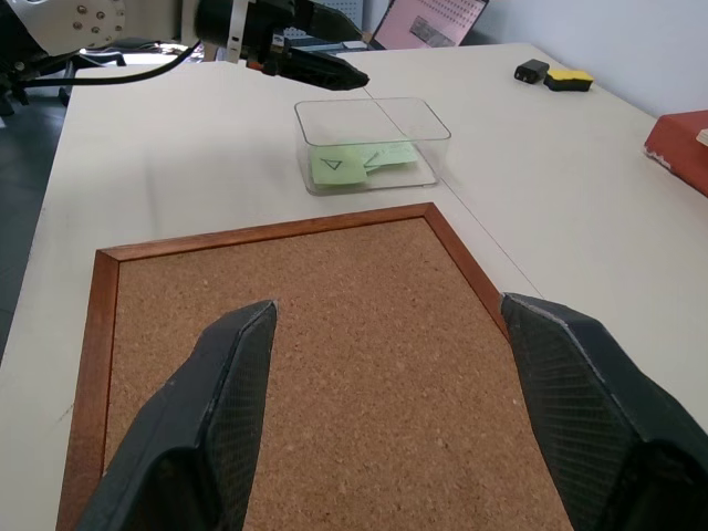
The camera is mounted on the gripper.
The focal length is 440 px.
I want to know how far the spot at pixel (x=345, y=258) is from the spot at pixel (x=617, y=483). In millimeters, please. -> 301mm.
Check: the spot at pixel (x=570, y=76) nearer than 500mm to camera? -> No.
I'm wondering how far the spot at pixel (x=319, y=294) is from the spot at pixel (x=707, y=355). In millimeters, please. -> 308mm.
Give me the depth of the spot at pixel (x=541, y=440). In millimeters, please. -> 85mm.
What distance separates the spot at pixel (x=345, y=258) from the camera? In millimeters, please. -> 357mm.
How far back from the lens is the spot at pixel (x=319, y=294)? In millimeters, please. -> 326mm.
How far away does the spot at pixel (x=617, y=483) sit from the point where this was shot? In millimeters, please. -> 61mm.
